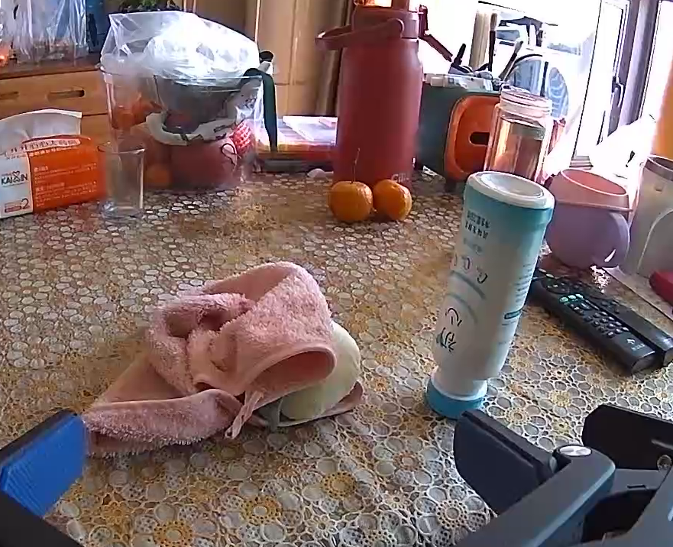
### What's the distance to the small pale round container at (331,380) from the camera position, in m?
0.336 m.

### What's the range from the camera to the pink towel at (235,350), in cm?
Maybe 33.2 cm.

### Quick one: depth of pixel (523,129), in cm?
54.6 cm or so.

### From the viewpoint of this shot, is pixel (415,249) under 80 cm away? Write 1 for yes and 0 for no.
1

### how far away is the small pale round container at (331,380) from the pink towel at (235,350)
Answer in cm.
5.9 cm

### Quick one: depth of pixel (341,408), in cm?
36.3 cm from the camera.

